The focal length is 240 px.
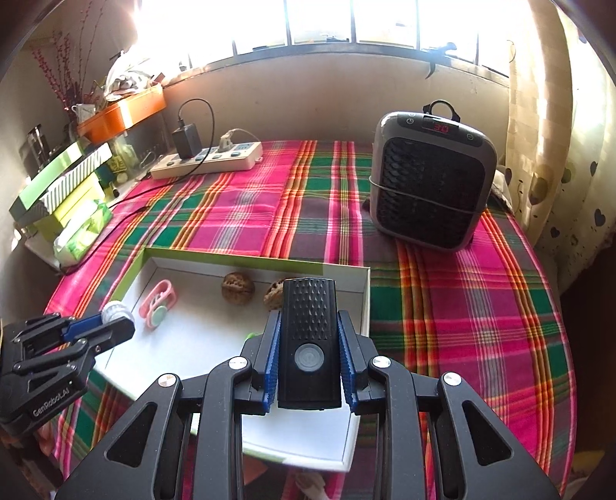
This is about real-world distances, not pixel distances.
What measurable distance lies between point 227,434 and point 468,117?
0.603 m

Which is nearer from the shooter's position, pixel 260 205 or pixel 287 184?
pixel 260 205

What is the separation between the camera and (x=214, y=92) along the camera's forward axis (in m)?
0.451

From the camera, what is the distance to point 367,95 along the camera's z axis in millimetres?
403

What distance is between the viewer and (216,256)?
0.665 feet

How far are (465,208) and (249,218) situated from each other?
0.792 feet

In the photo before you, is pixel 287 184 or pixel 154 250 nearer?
pixel 154 250

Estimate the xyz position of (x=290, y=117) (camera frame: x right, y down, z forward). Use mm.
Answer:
(-37, -323, 477)

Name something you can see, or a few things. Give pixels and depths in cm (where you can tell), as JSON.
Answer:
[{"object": "grey heater", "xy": [433, 181], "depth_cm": 17.3}, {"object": "heart-print curtain", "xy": [554, 127]}, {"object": "orange tray", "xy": [123, 110]}]

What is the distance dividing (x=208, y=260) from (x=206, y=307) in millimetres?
44

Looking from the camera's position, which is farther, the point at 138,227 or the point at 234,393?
the point at 138,227

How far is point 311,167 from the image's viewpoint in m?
0.370

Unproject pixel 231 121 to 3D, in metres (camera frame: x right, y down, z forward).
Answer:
(-0.186, -0.342, 0.502)

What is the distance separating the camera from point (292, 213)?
0.287 m

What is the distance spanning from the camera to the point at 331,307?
0.359 ft

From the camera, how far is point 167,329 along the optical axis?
0.188 m

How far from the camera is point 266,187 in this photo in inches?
13.19

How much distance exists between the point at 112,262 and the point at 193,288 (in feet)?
0.587
